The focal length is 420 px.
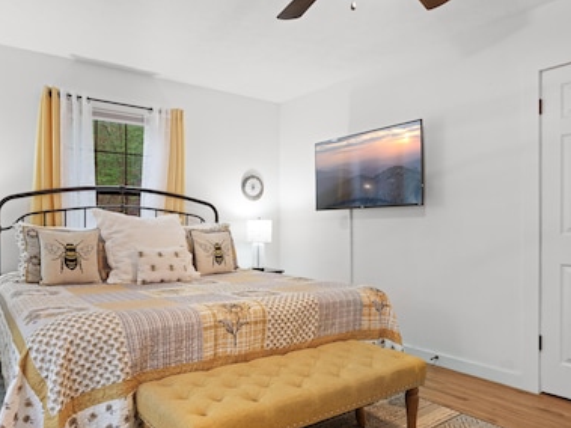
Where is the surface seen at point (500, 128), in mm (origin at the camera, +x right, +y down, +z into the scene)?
(1520, -606, 3250)

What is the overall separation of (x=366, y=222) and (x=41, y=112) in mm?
3057

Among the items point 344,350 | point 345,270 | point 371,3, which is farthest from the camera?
point 345,270

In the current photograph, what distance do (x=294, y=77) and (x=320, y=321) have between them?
9.08ft

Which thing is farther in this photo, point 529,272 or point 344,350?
point 529,272

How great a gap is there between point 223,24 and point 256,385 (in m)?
2.50

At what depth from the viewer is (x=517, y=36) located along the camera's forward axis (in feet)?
10.5

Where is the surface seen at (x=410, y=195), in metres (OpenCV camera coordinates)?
(1.02, -0.15, 3.67)

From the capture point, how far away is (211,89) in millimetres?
4538

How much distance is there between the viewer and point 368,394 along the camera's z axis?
186cm

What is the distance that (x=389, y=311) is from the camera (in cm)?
260

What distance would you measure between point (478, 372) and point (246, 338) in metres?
2.13

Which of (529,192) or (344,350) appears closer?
(344,350)

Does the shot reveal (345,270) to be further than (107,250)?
Yes

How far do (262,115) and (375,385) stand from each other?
373cm

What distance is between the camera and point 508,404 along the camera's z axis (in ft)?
9.17

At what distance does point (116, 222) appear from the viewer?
3.03m

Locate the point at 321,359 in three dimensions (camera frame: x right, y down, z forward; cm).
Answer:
(16, 70, 203)

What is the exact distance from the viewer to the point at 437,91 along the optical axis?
12.0 feet

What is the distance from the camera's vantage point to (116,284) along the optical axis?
271 centimetres

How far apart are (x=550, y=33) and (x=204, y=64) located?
2.59 m

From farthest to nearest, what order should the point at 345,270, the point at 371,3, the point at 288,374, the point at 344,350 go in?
the point at 345,270 → the point at 371,3 → the point at 344,350 → the point at 288,374

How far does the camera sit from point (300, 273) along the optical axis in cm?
482
